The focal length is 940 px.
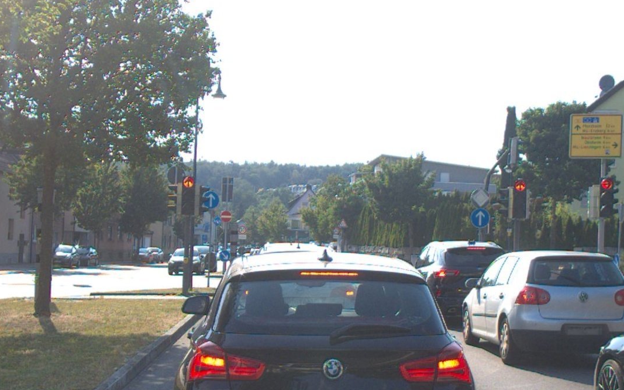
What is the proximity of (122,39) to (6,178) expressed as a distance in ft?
168

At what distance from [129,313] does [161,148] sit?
13.4 ft

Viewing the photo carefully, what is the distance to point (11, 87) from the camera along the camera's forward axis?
15.4 meters

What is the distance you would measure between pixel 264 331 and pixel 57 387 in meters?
4.69

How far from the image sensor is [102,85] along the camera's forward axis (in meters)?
14.7

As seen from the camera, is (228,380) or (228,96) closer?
(228,380)

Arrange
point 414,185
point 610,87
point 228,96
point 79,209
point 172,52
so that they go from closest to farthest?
point 172,52 < point 228,96 < point 414,185 < point 610,87 < point 79,209

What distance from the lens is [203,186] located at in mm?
28893

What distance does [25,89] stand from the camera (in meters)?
15.6

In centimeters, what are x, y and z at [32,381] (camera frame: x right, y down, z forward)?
(-280, 177, 930)

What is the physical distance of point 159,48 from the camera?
16.5 metres

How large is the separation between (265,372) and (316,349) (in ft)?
0.97

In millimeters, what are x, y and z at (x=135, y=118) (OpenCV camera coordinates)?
(-2973, -1225, 15946)

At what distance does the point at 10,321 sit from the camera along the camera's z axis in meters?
16.2

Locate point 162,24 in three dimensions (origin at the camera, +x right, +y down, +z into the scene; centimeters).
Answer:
(-246, -267, 1558)

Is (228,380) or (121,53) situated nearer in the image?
(228,380)

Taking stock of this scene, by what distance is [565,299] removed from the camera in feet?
39.5

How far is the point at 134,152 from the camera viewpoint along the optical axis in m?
16.9

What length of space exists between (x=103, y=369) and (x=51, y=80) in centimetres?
758

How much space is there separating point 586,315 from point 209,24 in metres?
8.57

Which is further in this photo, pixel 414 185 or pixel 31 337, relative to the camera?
pixel 414 185

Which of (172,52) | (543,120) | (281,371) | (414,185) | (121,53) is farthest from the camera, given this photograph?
(414,185)

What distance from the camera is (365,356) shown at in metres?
4.85
